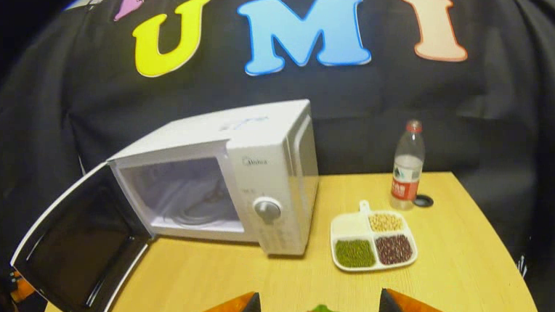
Using depth, how far is point 326,199 from point 346,198 (metres)? Format: JSON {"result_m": 0.049}
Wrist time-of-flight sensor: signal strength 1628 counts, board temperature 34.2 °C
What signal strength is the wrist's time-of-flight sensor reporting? The time-of-flight sensor reports a signal strength of 1628 counts.
i need the depth for point 419,250
Answer in metres. Format: JSON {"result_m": 0.330}
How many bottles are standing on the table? Just one
whats closer to the camera point 375,299 or point 346,198
Format: JSON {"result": "point 375,299"}
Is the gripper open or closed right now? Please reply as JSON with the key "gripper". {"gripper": "open"}
what is distance of the microwave at 266,151 to the camera
Answer in metres. Format: JSON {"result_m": 0.299}
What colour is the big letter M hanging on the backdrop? The letter M is blue.
